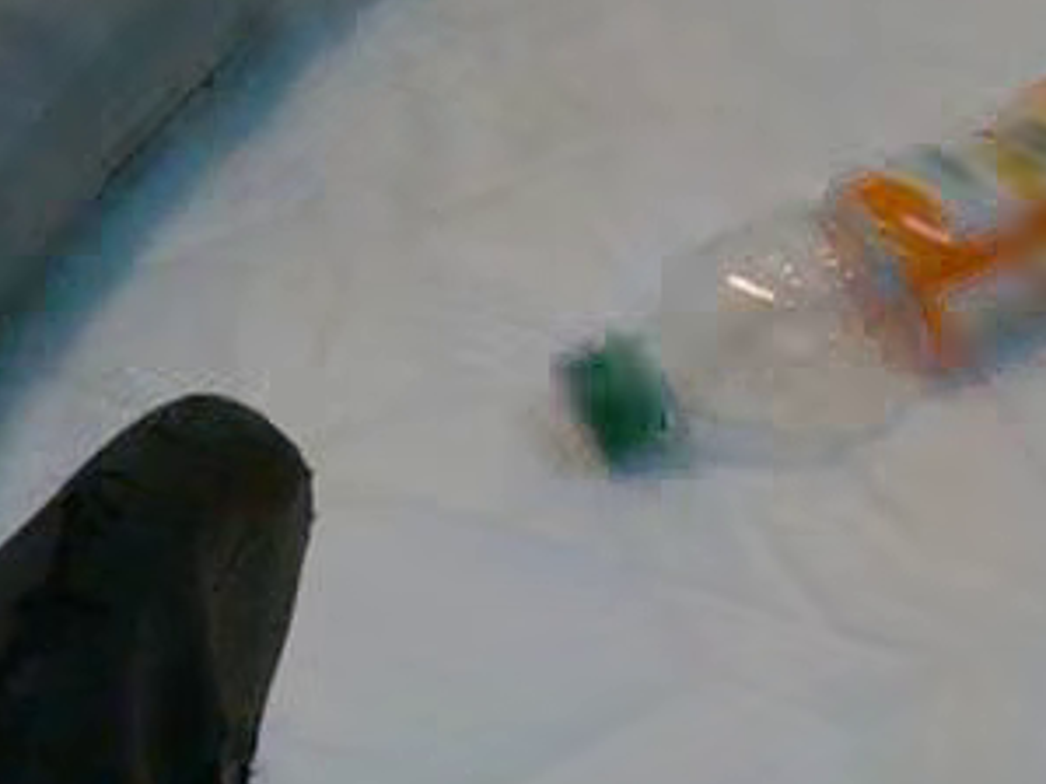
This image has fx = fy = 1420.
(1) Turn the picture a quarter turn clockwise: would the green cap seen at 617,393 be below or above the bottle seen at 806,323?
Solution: above
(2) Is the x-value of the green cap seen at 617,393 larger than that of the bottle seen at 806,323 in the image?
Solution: no
